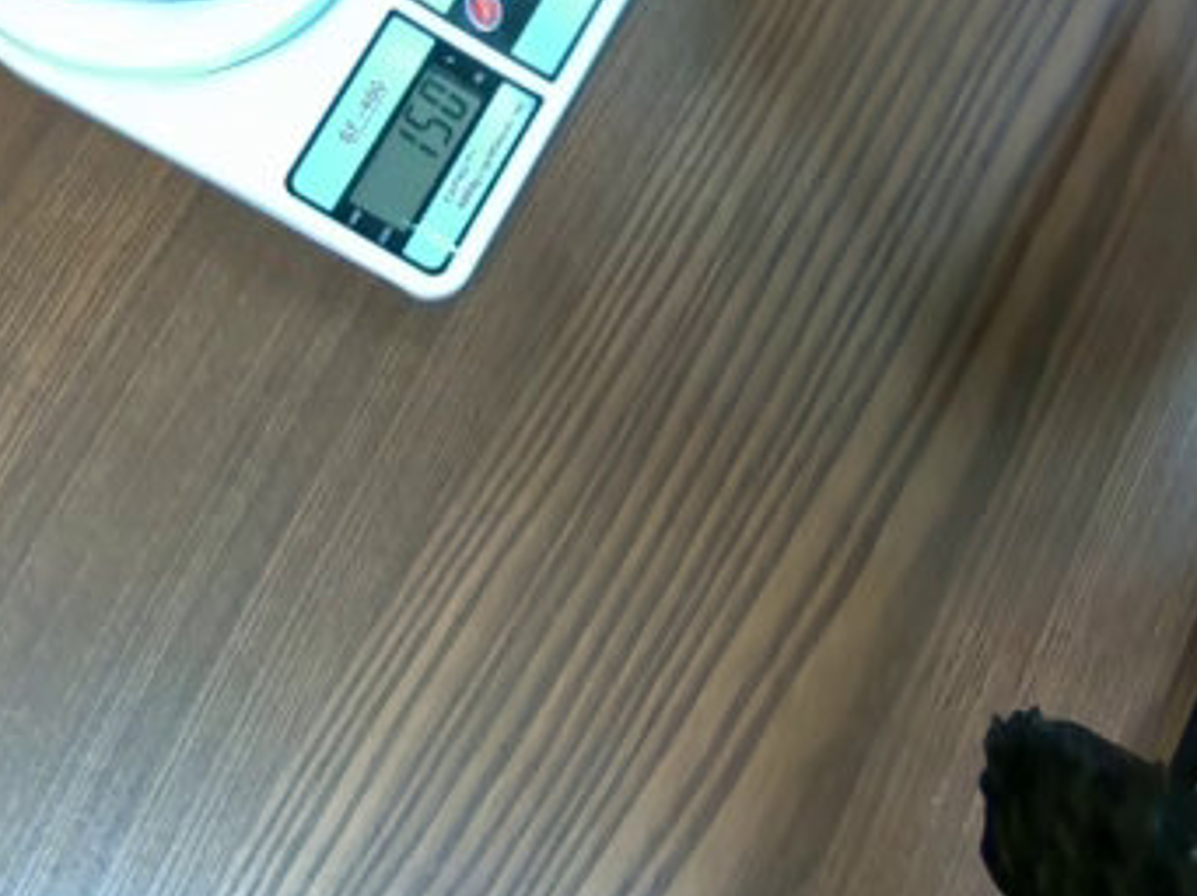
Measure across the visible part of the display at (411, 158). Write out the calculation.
Real size ~ 5.0 cm
Edge pixels: (378, 215), (458, 79)
Size in pixels = sqrt((458 - 378)**2 + (215 - 79)**2) = 158 px
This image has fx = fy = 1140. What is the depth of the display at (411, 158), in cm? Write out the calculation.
Depth = focal length * real size / size in pixels = 1140 * 5.0 / 158 = 36.1 cm
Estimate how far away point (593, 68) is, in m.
0.376
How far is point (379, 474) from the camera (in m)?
0.350
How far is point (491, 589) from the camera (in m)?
0.346
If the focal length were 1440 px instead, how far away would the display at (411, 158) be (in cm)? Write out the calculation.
Depth = focal length * real size / size in pixels = 1440 * 5.0 / 158 = 45.6 cm
